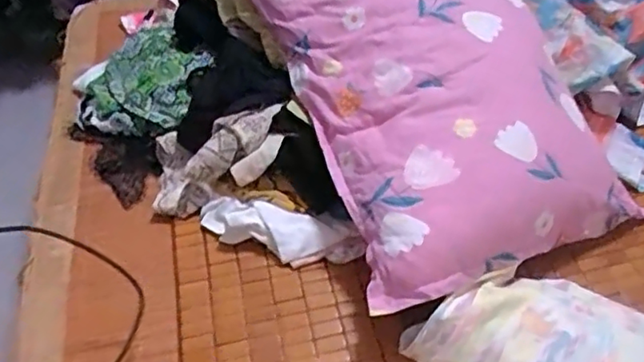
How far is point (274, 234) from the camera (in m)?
0.73
